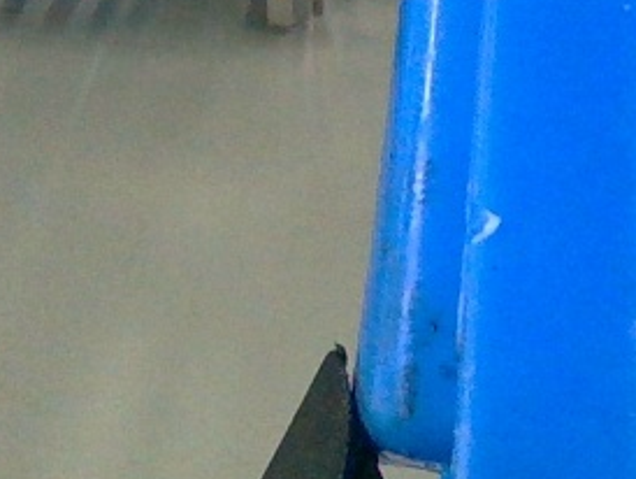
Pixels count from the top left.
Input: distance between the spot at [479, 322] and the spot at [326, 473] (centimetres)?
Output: 2.0 centimetres
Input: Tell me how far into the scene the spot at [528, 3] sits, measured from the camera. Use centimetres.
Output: 6.8 centimetres
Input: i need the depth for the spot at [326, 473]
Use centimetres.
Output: 7.6 centimetres
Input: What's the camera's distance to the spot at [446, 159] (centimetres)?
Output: 7.2 centimetres
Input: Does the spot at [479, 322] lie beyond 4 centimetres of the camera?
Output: yes
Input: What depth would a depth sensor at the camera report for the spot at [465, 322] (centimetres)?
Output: 6.7 centimetres
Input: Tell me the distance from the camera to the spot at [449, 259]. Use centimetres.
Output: 7.2 centimetres
